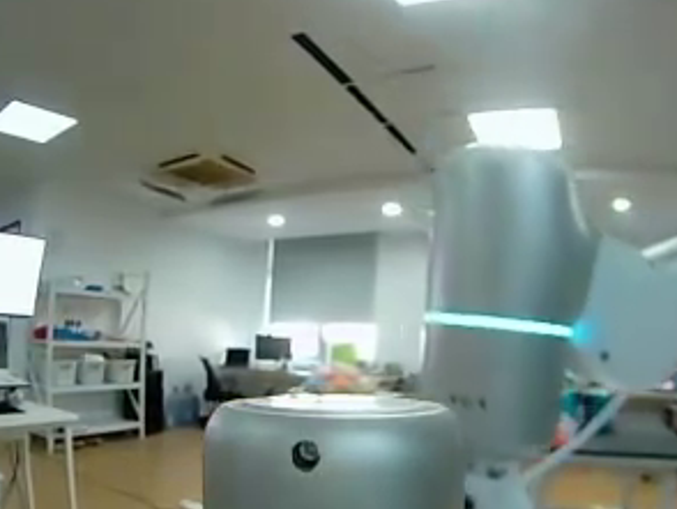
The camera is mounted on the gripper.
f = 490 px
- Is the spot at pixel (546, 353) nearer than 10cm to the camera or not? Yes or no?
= no
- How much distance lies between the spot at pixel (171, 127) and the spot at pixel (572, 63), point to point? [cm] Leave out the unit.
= 274
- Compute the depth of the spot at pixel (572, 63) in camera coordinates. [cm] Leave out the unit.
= 238
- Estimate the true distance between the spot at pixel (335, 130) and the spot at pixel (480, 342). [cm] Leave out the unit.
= 345
